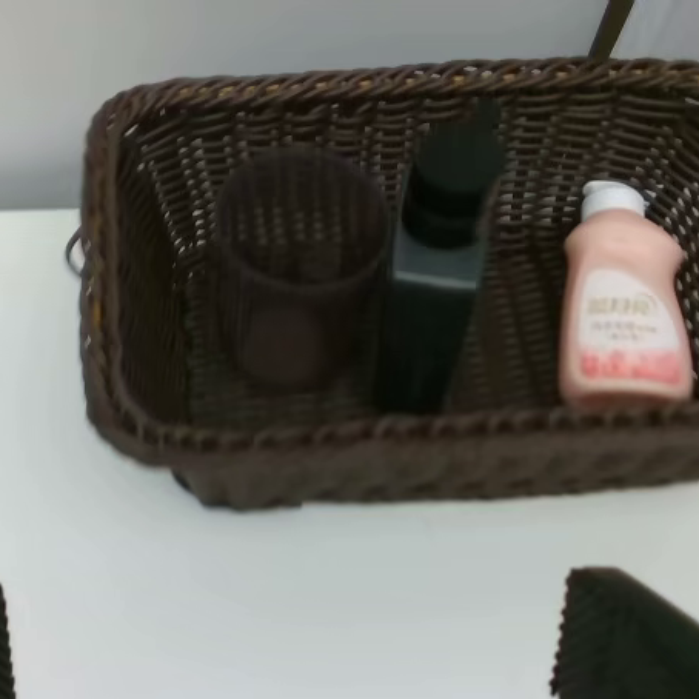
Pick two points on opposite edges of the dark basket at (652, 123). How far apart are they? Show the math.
Real size ≈ 19.2 cm
Edges: (407, 68), (424, 498)
Size in pixels = √((424 − 407)² + (498 − 68)²) = 430 px
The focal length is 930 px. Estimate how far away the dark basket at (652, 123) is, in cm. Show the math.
Distance from the camera = focal length × real size / size in pixels = 930 × 19.2 / 430 = 41.5 cm
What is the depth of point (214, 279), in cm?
47.9
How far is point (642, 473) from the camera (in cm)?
39.3
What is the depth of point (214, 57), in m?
0.454
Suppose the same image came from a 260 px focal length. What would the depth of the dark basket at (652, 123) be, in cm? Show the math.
Distance from the camera = focal length × real size / size in pixels = 260 × 19.2 / 430 = 11.6 cm
